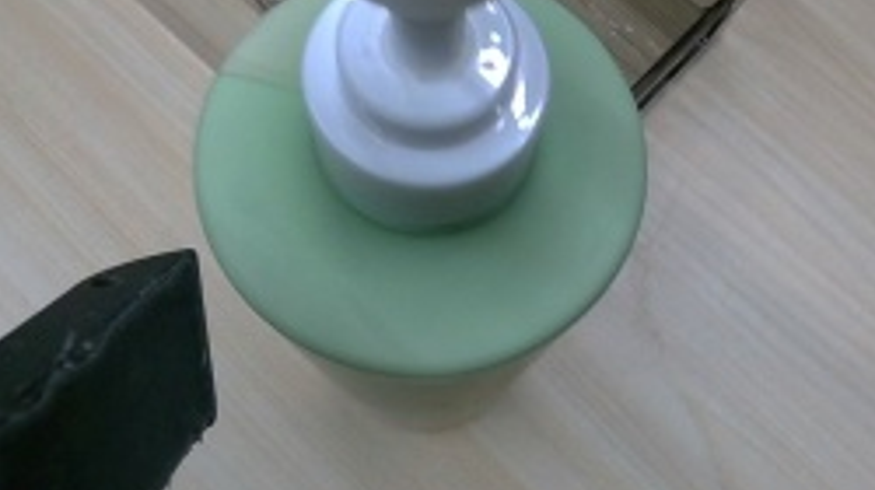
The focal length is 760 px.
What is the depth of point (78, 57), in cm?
32.4
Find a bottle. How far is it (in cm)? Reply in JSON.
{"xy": [421, 138], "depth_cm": 10.2}
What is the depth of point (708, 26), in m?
0.28
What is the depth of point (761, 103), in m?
0.35
